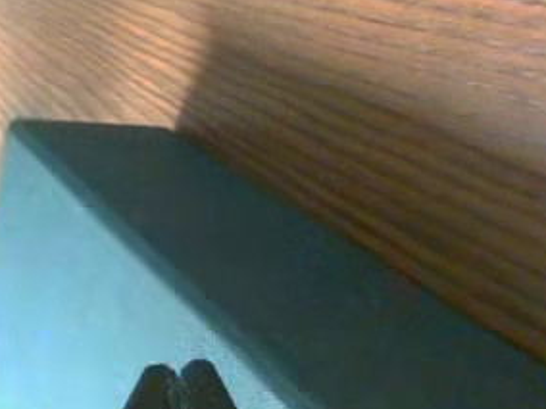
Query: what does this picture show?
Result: a close-up, slightly blurry view of a smooth blue-green object with straight edges on a wood-grain surface, with dark gripper tips at the bottom edge.
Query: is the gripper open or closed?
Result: closed, or very nearly
Query: Estimate the true distance between the surface at <189, 135> and the surface at <210, 139>. I need it in millimeters. Roughly is fine. Number only.
Result: 15
Query: Compute the depth of the point at pixel <233, 319> in camera coordinates. I need it in millimeters. Roughly is fine. Number only.
Result: 148
Query: how far is it the surface at <366, 283> to the point at pixel <233, 319>
I need it in millimeters. Roughly is fine. Number only.
Result: 59
Query: how far is the surface at <433, 346> from the surface at <248, 229> in real life
I need it in millimeters. Roughly is fine. Number only.
Result: 67
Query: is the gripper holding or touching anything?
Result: it doesn't seem to be holding anything, though it's hard to tell if the tips are touching the surface below them.
